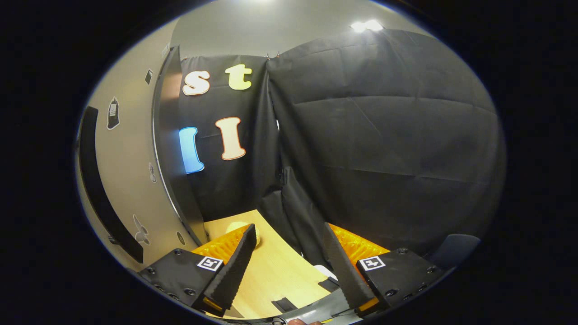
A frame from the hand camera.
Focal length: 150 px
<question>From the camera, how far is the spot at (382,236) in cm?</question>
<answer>~54 cm</answer>
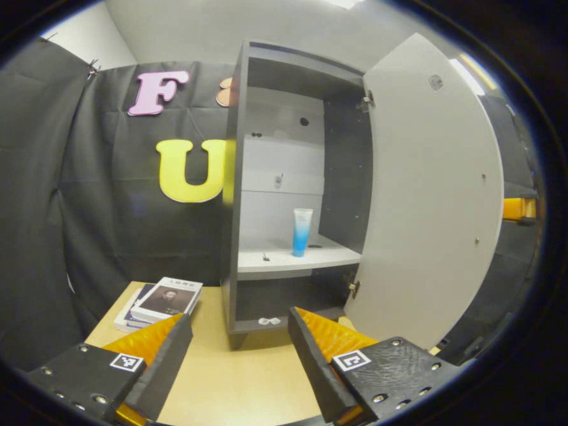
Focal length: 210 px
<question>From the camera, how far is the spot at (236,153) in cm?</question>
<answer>~39 cm</answer>
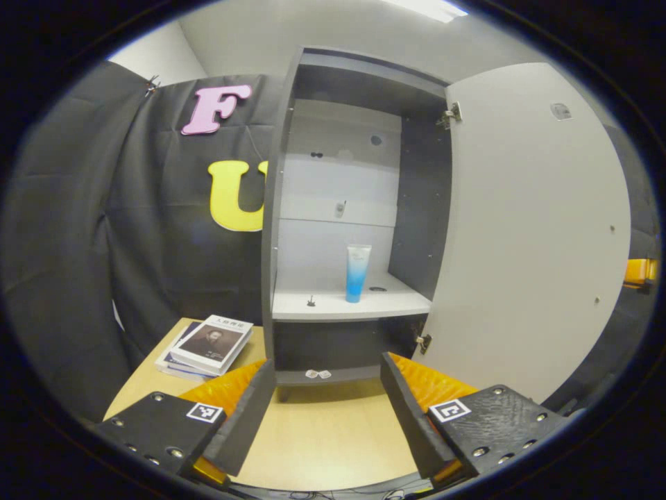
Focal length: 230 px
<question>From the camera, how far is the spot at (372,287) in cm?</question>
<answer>~62 cm</answer>
